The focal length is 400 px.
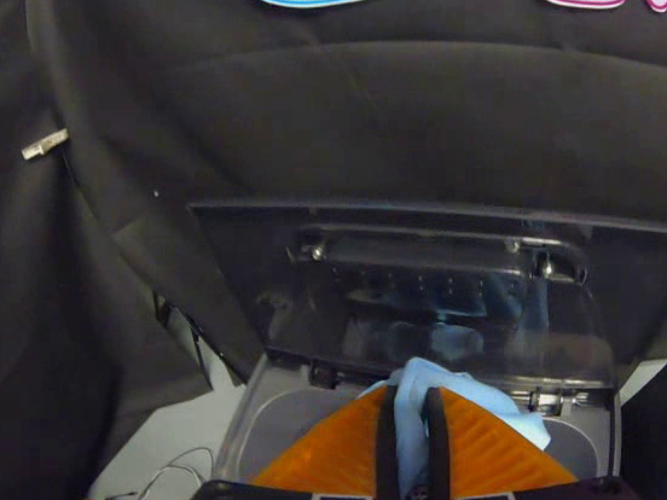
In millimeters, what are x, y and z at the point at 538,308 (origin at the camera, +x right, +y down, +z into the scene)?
(142, 50, 250)

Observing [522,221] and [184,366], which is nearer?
[522,221]

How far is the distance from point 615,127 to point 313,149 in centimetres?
44.1

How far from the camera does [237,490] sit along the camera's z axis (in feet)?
0.231

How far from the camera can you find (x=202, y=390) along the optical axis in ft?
4.276

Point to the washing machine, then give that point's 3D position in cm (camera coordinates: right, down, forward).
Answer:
(262, 422), at (-8.2, 20.3, 37.4)

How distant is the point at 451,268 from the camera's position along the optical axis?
0.806ft

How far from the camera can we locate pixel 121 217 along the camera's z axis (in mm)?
876

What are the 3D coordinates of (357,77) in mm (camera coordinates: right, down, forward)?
(22, -260, 480)

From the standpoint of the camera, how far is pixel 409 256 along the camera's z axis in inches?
9.84

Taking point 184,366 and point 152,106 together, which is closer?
point 152,106

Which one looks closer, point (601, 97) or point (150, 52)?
point (601, 97)

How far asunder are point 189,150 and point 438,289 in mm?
570

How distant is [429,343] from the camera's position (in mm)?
318

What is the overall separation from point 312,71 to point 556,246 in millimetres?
430

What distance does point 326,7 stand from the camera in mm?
418

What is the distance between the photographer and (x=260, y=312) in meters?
0.362

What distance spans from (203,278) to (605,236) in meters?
0.947
